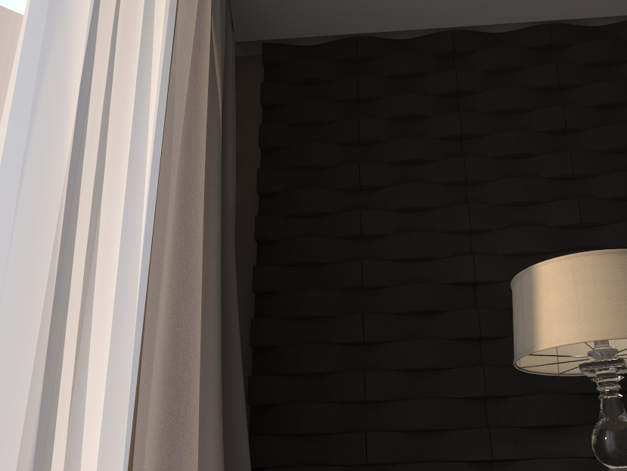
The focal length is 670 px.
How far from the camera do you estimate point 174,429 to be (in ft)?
4.85

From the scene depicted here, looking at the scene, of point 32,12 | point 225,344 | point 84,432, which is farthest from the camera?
point 225,344

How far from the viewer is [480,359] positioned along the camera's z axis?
2244 mm

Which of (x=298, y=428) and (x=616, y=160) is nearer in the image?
(x=298, y=428)

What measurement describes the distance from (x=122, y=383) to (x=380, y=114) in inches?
65.7

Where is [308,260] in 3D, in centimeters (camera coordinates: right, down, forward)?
(-1, 9, 242)

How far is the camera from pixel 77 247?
3.23 feet

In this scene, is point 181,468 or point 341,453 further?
point 341,453

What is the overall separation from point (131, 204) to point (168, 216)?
0.19 m

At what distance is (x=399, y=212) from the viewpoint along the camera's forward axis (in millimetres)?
2477

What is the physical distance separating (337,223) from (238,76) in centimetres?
86

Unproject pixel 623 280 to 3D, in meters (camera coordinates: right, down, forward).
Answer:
(0.74, 0.11, 1.54)

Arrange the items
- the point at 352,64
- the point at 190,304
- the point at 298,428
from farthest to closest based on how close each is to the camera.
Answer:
the point at 352,64 → the point at 298,428 → the point at 190,304

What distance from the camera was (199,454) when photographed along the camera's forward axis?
5.12 ft

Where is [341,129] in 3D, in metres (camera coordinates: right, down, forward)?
(0.11, -0.42, 2.63)

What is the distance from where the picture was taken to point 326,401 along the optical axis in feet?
7.38

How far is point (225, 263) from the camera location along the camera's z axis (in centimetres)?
216

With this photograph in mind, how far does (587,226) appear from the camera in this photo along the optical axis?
2351mm

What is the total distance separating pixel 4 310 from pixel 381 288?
173cm

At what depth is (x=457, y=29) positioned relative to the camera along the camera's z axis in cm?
272

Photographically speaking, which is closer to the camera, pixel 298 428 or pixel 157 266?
pixel 157 266

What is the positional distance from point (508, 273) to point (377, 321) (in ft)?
1.63

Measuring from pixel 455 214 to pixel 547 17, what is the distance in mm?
951
